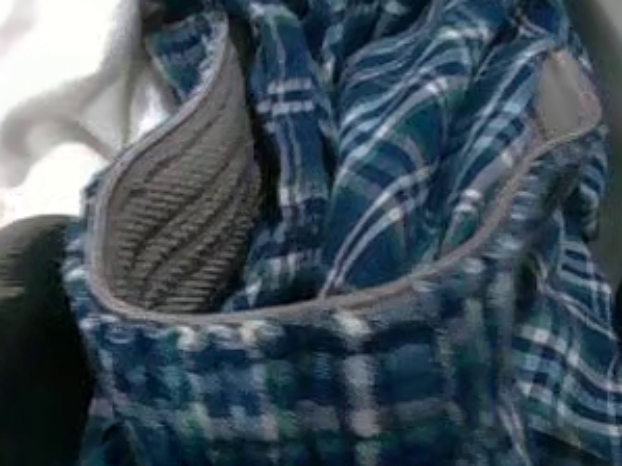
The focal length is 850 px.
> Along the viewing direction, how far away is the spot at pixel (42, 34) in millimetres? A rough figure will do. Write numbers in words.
One hundred fifty-three millimetres.
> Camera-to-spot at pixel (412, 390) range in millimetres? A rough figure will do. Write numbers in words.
Seventy millimetres.
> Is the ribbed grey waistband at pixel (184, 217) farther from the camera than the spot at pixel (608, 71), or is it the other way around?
The spot at pixel (608, 71).
